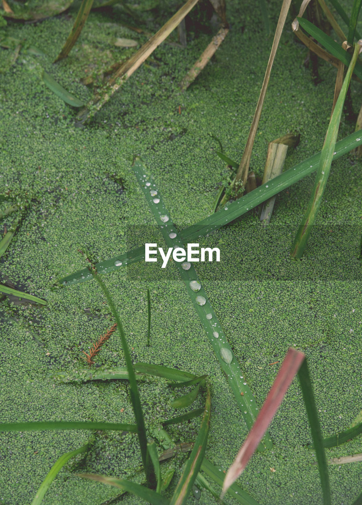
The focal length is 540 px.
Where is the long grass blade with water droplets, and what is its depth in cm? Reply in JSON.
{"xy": [202, 303], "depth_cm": 58.4}
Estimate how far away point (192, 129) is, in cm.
68.1
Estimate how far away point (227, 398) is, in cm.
54.4
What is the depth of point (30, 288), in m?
0.600
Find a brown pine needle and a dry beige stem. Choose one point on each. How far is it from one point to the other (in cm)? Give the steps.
Brown pine needle: pixel (99, 345), depth ≈ 57.2 cm
Dry beige stem: pixel (272, 173), depth ≈ 61.8 cm
Difference in the image plane ≈ 26.9 cm
Depth difference = 61.8 - 57.2 = 4.6 cm
Total distance = sqrt(difference in the image plane^2 + depth difference^2) = sqrt(26.9^2 + 4.6^2) = 27.3 cm
